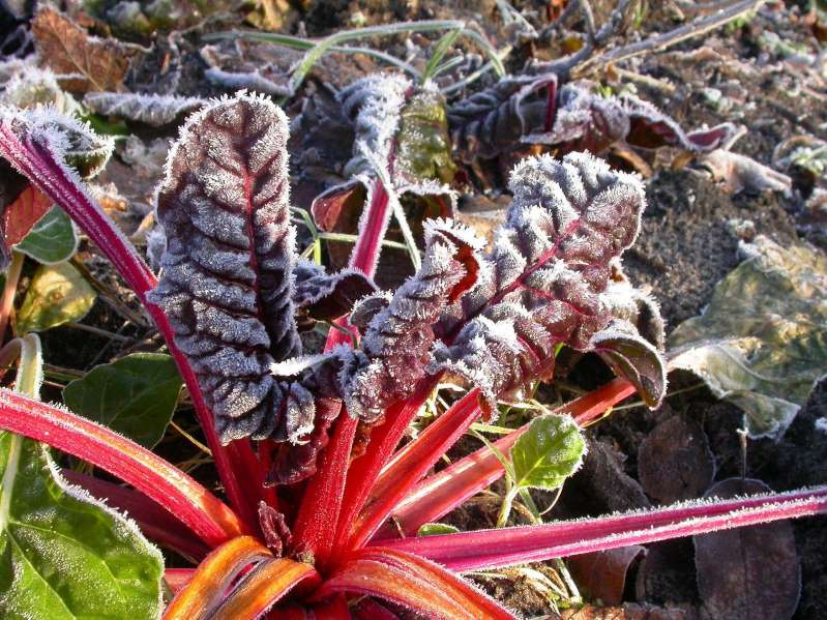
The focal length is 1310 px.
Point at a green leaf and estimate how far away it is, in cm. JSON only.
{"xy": [128, 395], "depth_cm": 59.9}
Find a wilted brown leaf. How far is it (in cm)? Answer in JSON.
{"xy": [81, 54], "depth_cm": 83.5}
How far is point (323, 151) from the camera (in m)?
0.798
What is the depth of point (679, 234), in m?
0.817
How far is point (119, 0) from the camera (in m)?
0.943
